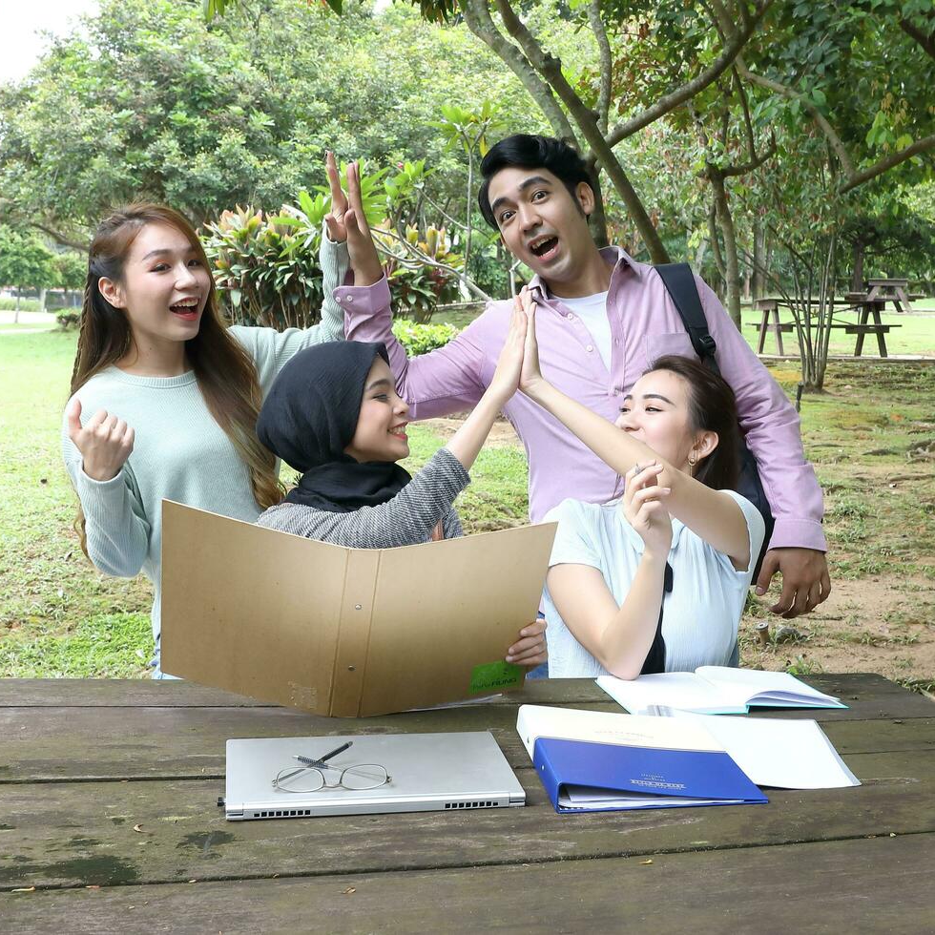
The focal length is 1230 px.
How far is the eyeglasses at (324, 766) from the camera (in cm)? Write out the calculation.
Opposite edges: (271, 782), (391, 778)
Actual size ≈ 14.5 cm
Apparent size = √((391 - 271)² + (782 - 778)²) = 120 px
Depth = focal length · actual size / apparent size = 1230 · 14.5 / 120 = 148.6 cm
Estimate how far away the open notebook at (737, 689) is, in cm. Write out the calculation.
Opposite edges: (609, 696), (833, 697)
Actual size ≈ 34.7 cm
Apparent size = √((833 - 609)² + (697 - 696)²) = 224 px
Depth = focal length · actual size / apparent size = 1230 · 34.7 / 224 = 190.5 cm
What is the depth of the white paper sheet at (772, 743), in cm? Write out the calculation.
Opposite edges: (660, 710), (859, 783)
Actual size ≈ 28.8 cm
Apparent size = √((859 - 660)² + (783 - 710)²) = 212 px
Depth = focal length · actual size / apparent size = 1230 · 28.8 / 212 = 167.1 cm
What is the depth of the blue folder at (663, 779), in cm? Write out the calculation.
Opposite edges: (539, 776), (763, 792)
Actual size ≈ 27.6 cm
Apparent size = √((763 - 539)² + (792 - 776)²) = 225 px
Depth = focal length · actual size / apparent size = 1230 · 27.6 / 225 = 150.9 cm
